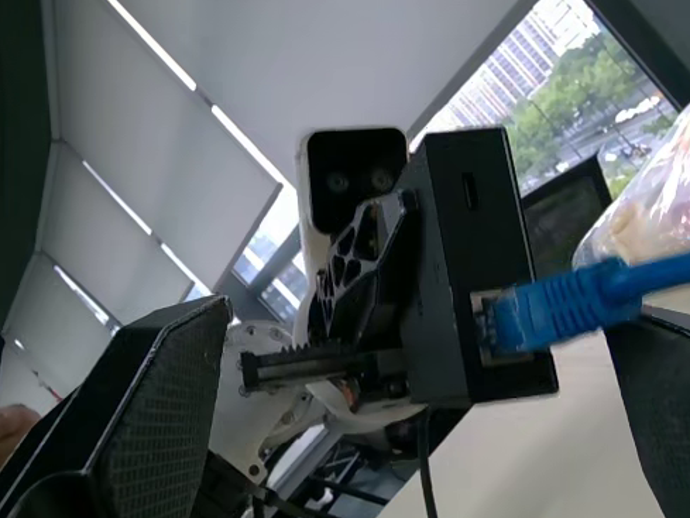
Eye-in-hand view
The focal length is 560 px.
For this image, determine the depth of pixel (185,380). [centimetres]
8.0

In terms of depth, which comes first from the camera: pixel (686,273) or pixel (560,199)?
pixel (686,273)

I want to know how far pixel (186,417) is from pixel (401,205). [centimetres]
6.0

